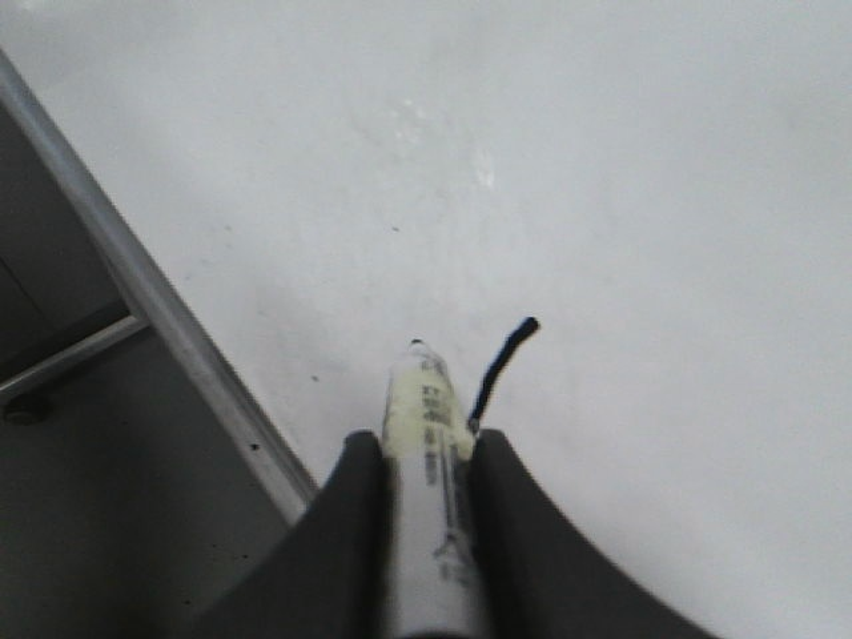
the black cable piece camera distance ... 20.9 cm
